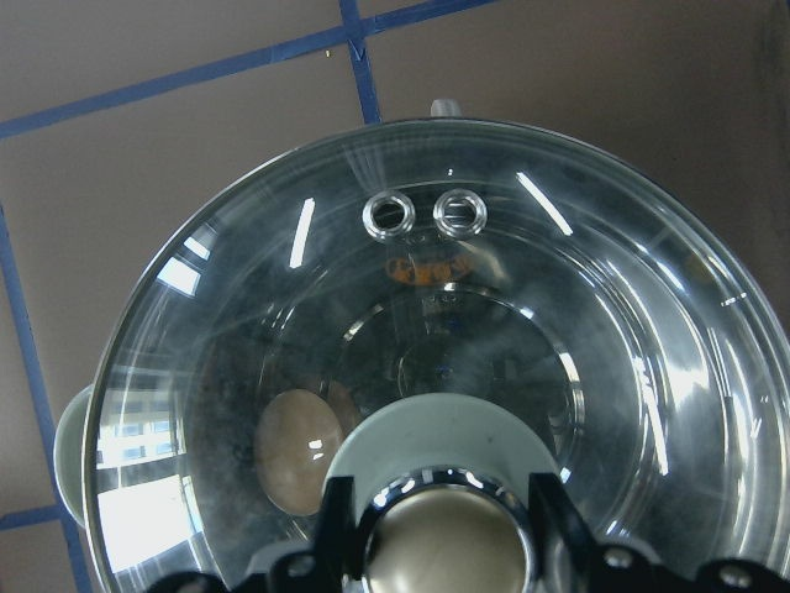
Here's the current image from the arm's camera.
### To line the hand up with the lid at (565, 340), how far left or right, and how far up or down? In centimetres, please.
Right 6.7 cm, then up 2.8 cm

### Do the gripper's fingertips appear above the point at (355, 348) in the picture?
No

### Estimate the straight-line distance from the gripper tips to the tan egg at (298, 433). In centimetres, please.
About 12.6 cm

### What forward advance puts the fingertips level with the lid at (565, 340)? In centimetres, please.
About 11.2 cm

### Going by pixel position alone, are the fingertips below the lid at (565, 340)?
Yes

